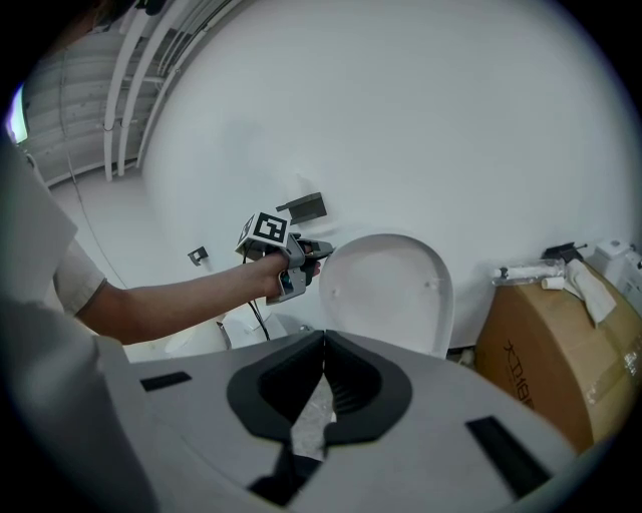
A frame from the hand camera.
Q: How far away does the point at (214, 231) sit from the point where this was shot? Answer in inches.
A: about 36.8 in
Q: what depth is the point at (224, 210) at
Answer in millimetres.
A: about 814 mm
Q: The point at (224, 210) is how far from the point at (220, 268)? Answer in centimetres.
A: about 53.9 cm
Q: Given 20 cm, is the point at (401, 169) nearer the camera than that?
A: no
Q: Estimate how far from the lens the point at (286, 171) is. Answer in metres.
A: about 0.592 m
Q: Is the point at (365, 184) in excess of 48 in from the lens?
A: no
